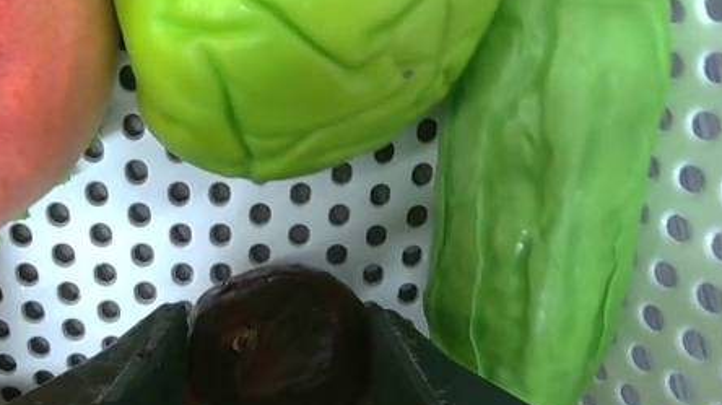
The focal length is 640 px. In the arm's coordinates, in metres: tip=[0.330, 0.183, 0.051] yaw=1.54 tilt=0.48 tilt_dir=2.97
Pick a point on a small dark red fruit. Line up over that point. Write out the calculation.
Small dark red fruit: at (272, 394)
Where the gripper would land: (276, 321)
Gap right in the image ~ -0.002 m
Gap up in the image ~ -0.011 m
Image right, in the arm's axes = (cos(yaw), sin(yaw)) = (cos(1.54), sin(1.54)) = (0.031, 1.000)
Image up, in the arm's axes = (-sin(yaw), cos(yaw)) = (-1.000, 0.031)
Move = gap right * image right + gap up * image up = -0.002 * (0.031, 1.000) + (-0.011) * (-1.000, 0.031) = (0.011, -0.002) m
Goal = tip + move = (0.330, 0.183) + (0.011, -0.002) = (0.341, 0.181) m
Distance to move = sqrt(0.011**2 + (-0.002)**2) = 0.011 m
Already lined up (within 0.02 m)? 0.011 < 0.02, so yes
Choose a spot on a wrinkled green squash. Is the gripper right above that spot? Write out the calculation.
Wrinkled green squash: at (303, 2)
Where the gripper would land: (276, 321)
Gap right in the image ~ 0.001 m
Gap up in the image ~ 0.071 m
Image right, in the arm's axes = (cos(yaw), sin(yaw)) = (cos(1.54), sin(1.54)) = (0.031, 1.000)
Image up, in the arm's axes = (-sin(yaw), cos(yaw)) = (-1.000, 0.031)
Move = gap right * image right + gap up * image up = 0.001 * (0.031, 1.000) + 0.071 * (-1.000, 0.031) = (-0.071, 0.003) m
Goal = tip + move = (0.330, 0.183) + (-0.071, 0.003) = (0.259, 0.186) m
Distance to move = sqrt((-0.071)**2 + 0.003**2) = 0.071 m
Lined up (within 0.02 m)? 0.071 >= 0.02, so no
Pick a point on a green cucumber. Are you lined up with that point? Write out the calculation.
Green cucumber: at (547, 166)
Where the gripper would land: (276, 321)
Gap right in the image ~ 0.051 m
Gap up in the image ~ 0.042 m
Image right, in the arm's axes = (cos(yaw), sin(yaw)) = (cos(1.54), sin(1.54)) = (0.031, 1.000)
Image up, in the arm's axes = (-sin(yaw), cos(yaw)) = (-1.000, 0.031)
Move = gap right * image right + gap up * image up = 0.051 * (0.031, 1.000) + 0.042 * (-1.000, 0.031) = (-0.040, 0.052) m
Goal = tip + move = (0.330, 0.183) + (-0.040, 0.052) = (0.290, 0.235) m
Distance to move = sqrt((-0.040)**2 + 0.052**2) = 0.066 m
Lined up (within 0.02 m)? 0.066 >= 0.02, so no
